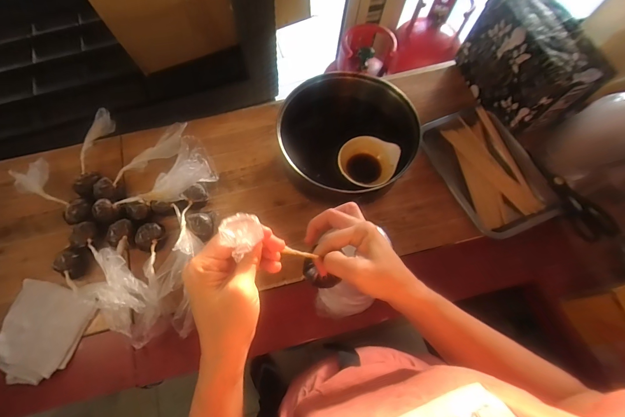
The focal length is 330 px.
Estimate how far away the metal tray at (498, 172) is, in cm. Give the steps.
Edge pixels: (447, 115), (528, 228)
Physical size ~ 27.4 cm
Size in the image = sqrt((528 - 447)**2 + (228 - 115)**2) = 139 px
Depth = focal length * physical size / size in the image = 330 * 27.4 / 139 = 65.1 cm
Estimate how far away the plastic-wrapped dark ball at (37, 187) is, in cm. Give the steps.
Edge pixels: (29, 164), (84, 221)
Physical size ~ 15.4 cm
Size in the image = sqrt((84 - 29)**2 + (221 - 164)**2) = 79 px
Depth = focal length * physical size / size in the image = 330 * 15.4 / 79 = 64.3 cm
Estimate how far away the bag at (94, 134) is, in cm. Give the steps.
Edge pixels: (110, 113), (79, 179)
Physical size ~ 15.2 cm
Size in the image = sqrt((110 - 79)**2 + (179 - 113)**2) = 73 px
Depth = focal length * physical size / size in the image = 330 * 15.2 / 73 = 68.7 cm
